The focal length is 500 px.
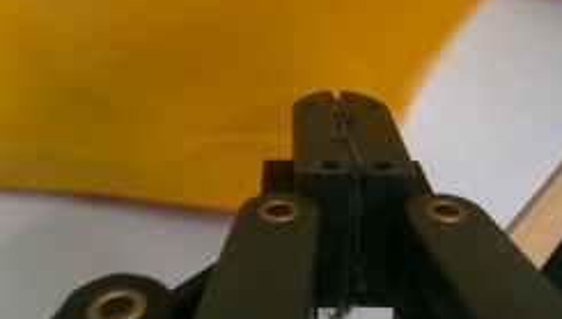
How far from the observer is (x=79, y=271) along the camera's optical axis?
155 mm

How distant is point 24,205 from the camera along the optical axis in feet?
0.53

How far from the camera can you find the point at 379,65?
15.2 centimetres

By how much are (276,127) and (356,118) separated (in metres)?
0.06

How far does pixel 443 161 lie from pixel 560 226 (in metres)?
0.06

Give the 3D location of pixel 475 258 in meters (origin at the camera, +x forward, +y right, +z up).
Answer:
(0.065, 0.026, -0.013)

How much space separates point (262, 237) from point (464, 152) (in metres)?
0.17

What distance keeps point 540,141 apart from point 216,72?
0.16m

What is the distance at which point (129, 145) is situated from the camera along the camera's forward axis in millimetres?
162

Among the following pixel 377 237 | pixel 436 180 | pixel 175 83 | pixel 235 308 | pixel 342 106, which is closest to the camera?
pixel 235 308

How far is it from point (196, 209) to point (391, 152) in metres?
0.10

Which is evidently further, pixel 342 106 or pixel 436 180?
pixel 436 180

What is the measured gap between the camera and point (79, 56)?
141mm

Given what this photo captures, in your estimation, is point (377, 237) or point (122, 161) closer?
point (377, 237)

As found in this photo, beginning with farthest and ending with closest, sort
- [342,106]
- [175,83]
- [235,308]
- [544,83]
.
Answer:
1. [544,83]
2. [175,83]
3. [342,106]
4. [235,308]

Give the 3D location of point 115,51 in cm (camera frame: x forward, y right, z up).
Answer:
(13.9, -4.6, 3.0)

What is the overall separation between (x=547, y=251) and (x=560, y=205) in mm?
26

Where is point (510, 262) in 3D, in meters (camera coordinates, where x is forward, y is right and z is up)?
(0.064, 0.030, -0.013)

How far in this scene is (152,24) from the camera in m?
0.13

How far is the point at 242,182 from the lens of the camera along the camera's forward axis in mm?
169

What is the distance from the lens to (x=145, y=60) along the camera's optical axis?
0.14m

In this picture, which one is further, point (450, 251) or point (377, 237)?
point (377, 237)

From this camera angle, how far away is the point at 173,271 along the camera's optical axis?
0.16 meters
